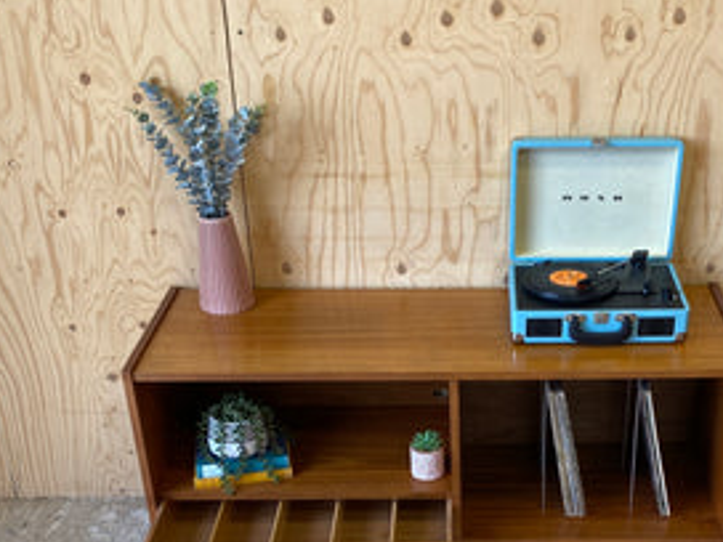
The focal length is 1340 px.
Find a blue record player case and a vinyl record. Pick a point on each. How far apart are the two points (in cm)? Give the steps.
Blue record player case: pixel (596, 240), depth ≈ 279.6 cm
Vinyl record: pixel (567, 285), depth ≈ 263.2 cm
Offset across the image ≈ 13.7 cm
Depth offset = 279.6 - 263.2 = 16.4 cm
Distance = sqrt(offset across the image^2 + depth offset^2) = sqrt(13.7^2 + 16.4^2) = 21.4 cm
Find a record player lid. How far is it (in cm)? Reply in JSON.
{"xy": [594, 195], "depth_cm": 275.2}
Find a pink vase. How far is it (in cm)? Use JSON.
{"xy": [221, 269], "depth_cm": 273.2}
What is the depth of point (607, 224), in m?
2.78
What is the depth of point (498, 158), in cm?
274.5
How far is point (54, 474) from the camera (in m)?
3.12
